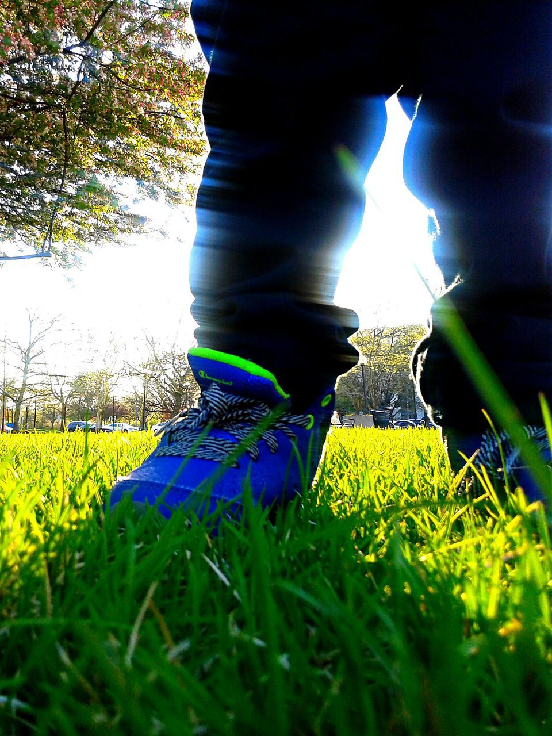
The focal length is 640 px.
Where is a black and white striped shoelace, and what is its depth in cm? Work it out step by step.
Pixel: (230, 422)
Opposite edges: (163, 433), (311, 417)
Size in the image = sqrt((311 - 163)^2 + (433 - 417)^2) = 149 px
Physical size: about 14.0 cm
Distance = focal length * physical size / size in the image = 640 * 14.0 / 149 = 60.1 cm
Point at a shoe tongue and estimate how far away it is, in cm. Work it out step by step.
Pixel: (234, 375)
Opposite edges: (188, 356), (288, 397)
Size in the image = sqrt((288 - 188)^2 + (397 - 356)^2) = 108 px
Physical size: about 10.3 cm
Distance = focal length * physical size / size in the image = 640 * 10.3 / 108 = 61.0 cm
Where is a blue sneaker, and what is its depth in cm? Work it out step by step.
Pixel: (230, 442)
Opposite edges: (109, 502), (332, 394)
Size in the image = sqrt((332 - 109)^2 + (502 - 394)^2) = 248 px
Physical size: about 22.7 cm
Distance = focal length * physical size / size in the image = 640 * 22.7 / 248 = 58.6 cm
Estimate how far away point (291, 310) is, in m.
0.647
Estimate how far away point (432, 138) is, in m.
0.656
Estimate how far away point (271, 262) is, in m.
0.661
